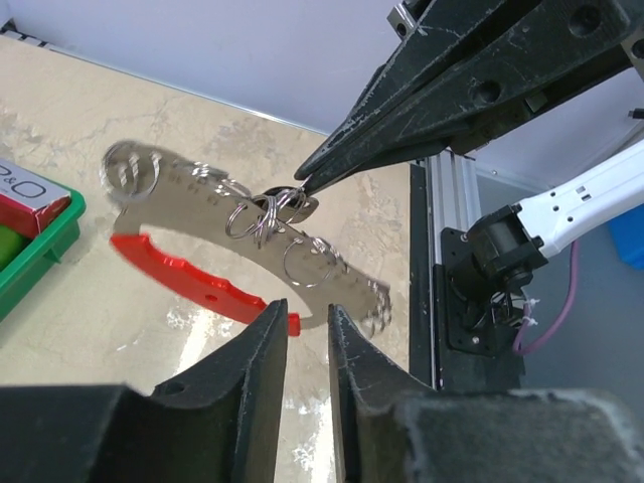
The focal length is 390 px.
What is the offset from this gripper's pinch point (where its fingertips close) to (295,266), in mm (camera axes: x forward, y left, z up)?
(34, 7, 14)

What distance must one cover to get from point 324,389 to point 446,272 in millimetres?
531

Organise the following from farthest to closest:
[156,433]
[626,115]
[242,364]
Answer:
[626,115], [242,364], [156,433]

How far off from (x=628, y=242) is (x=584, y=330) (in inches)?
9.02

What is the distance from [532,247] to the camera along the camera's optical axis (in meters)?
0.431

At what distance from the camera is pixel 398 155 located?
0.187m

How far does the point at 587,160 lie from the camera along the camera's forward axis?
72.1cm

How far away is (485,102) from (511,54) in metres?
0.017

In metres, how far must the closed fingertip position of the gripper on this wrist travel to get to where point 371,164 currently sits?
0.076

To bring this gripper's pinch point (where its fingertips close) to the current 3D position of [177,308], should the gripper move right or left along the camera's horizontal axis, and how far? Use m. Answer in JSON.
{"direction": "left", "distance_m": 0.164}

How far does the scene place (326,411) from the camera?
4.1 centimetres

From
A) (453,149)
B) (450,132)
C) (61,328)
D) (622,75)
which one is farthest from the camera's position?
(622,75)

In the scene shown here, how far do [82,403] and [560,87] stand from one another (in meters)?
0.178

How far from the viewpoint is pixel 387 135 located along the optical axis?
15.0 centimetres

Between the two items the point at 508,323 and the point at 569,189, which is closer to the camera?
the point at 569,189

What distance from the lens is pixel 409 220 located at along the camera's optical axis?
2.048 ft

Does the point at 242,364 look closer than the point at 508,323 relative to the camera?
Yes

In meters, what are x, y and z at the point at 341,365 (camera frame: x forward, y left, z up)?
(0.088, -0.003, -0.027)

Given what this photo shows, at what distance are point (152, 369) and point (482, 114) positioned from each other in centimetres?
39.0

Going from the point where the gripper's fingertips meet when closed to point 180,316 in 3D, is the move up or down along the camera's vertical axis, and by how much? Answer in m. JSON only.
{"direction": "down", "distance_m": 0.056}

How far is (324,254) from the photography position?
18.2 centimetres

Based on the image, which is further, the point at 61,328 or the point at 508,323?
the point at 508,323

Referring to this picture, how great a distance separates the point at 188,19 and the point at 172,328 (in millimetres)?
479

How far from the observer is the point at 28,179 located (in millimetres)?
396

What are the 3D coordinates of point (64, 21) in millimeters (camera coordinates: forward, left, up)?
(628, 427, 361)

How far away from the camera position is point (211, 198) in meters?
0.163

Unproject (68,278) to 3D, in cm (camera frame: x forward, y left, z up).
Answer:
(42.9, 28.7, -3.7)
